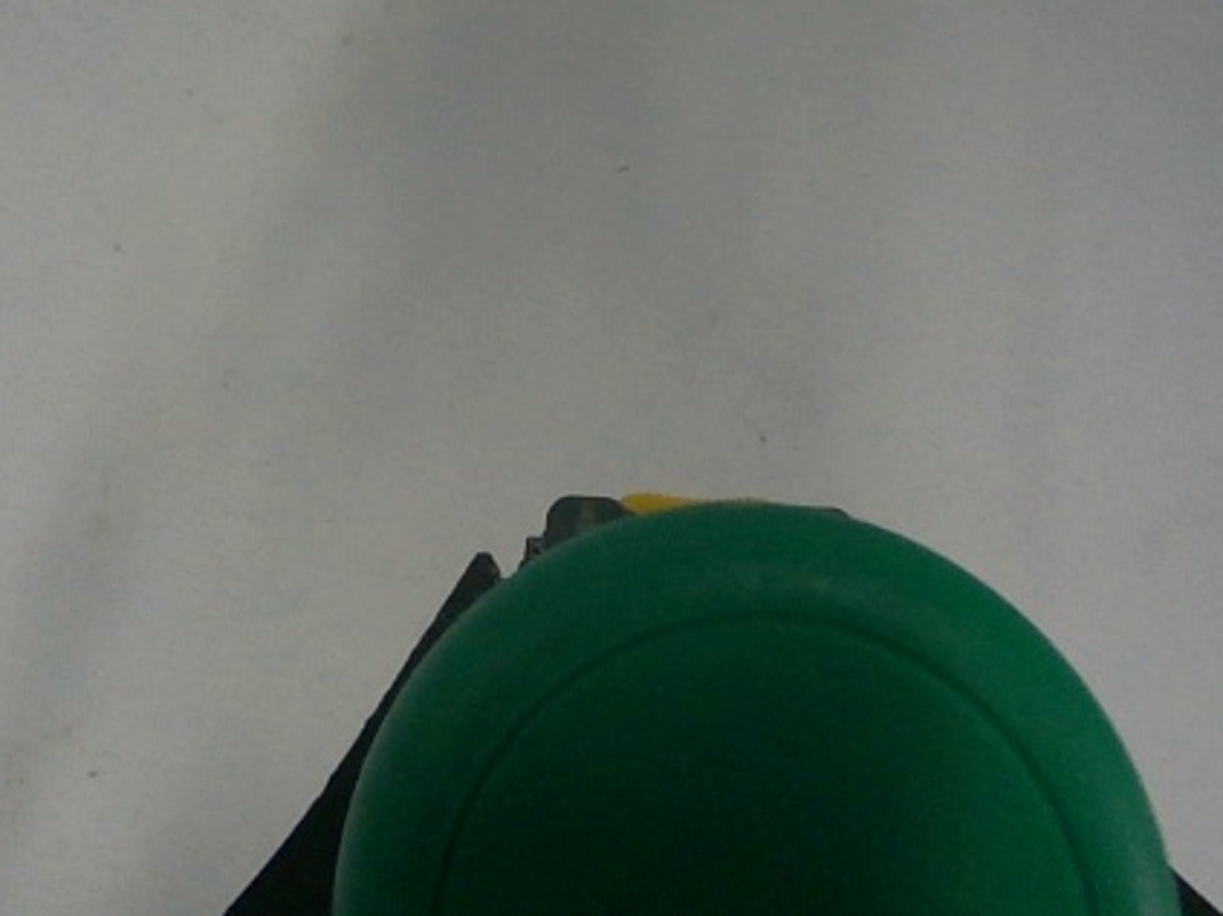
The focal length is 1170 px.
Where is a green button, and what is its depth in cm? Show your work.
Position in the image: (756, 775)
Endpoints: (365, 752), (1126, 752)
Apparent span = 1126 - 365 = 761 px
Actual span ≈ 4.2 cm
Depth = focal length · actual span / apparent span = 1170 · 4.2 / 761 = 6.5 cm
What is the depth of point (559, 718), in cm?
6.3
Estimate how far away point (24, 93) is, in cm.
23.2
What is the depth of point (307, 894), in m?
0.07
